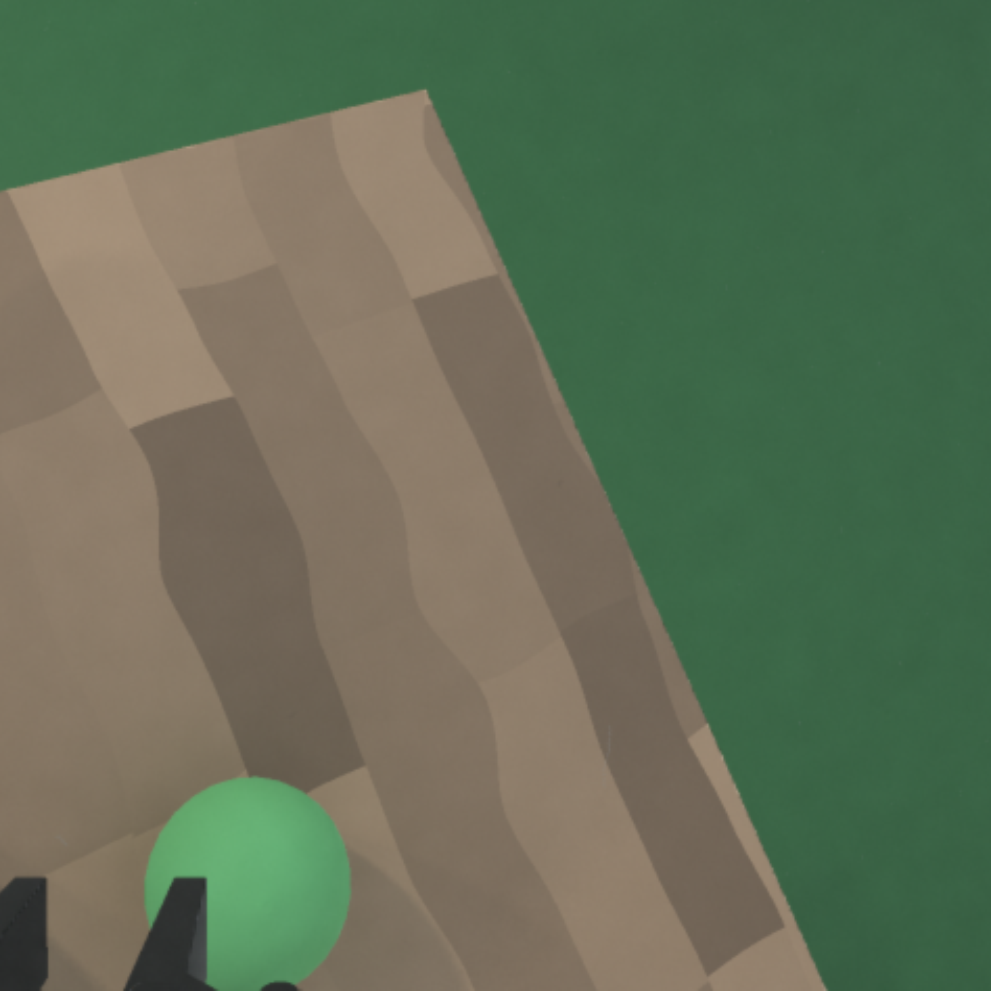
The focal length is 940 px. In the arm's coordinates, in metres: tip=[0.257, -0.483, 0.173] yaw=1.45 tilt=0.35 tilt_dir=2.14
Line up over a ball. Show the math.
Ball: at (258, 879)
Going straight down, the gripper lands at: (98, 790)
Error right in the picture ≈ 0.046 m
Error up in the picture ≈ -0.020 m
Picture right, in the arm's axes = (cos(yaw), sin(yaw)) = (cos(1.45), sin(1.45)) = (0.121, 0.993)
Picture up, in the arm's axes = (-sin(yaw), cos(yaw)) = (-0.993, 0.121)
Move = error right × picture right + error up × picture up = 0.046 × (0.121, 0.993) + (-0.020) × (-0.993, 0.121) = (0.025, 0.043) m
Target = tip + move = (0.257, -0.483) + (0.025, 0.043) = (0.282, -0.440) m
Length of the move = √(0.025² + 0.043²) = 0.050 m
Already lined up (within 0.02 m)? 0.050 ≥ 0.02, so no
